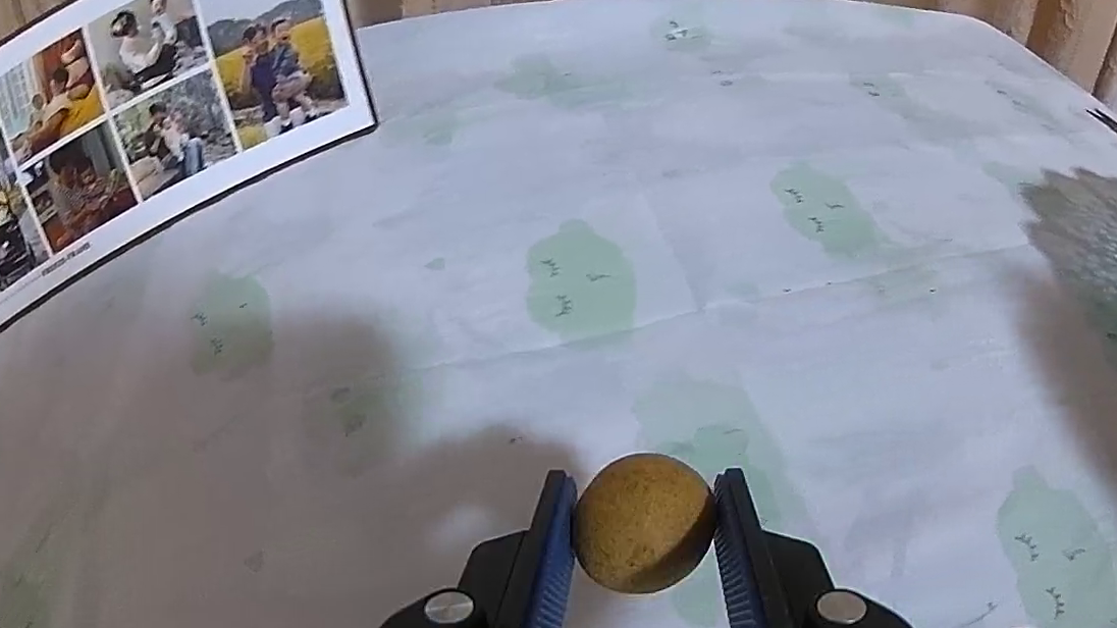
Question: How wide is the small tan-brown round fruit at <642, 527>, so I know how far to open the claw? Measure in centimetres.
Answer: 2.5 cm

Question: Quick one: depth of the small tan-brown round fruit at <642, 527>? Measure in centimetres.
Answer: 10.8 cm

